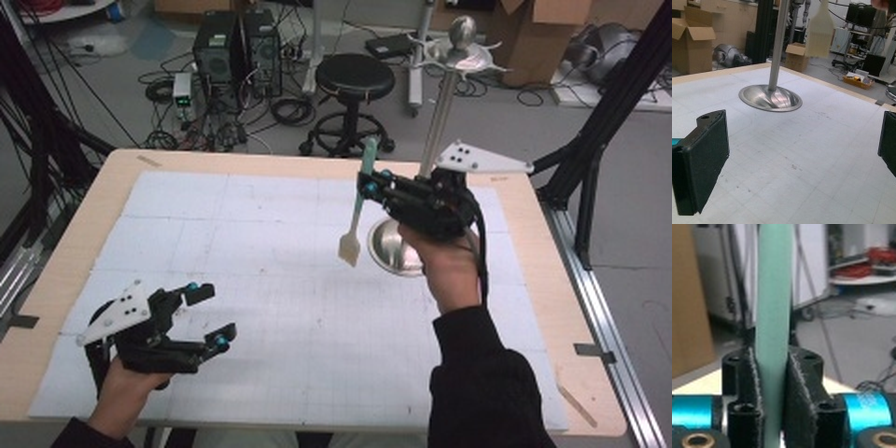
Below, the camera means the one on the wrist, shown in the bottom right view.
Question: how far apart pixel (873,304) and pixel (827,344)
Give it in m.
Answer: Around 0.628 m, point to point.

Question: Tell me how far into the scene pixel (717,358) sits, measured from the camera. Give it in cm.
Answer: Roughly 218.7 cm from the viewpoint.

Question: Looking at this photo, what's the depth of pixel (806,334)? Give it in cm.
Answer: 239.8 cm, roughly.

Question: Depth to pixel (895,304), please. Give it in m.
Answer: Its depth is about 2.671 m.

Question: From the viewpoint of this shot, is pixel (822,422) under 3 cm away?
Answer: no

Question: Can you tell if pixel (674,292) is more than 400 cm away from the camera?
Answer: no

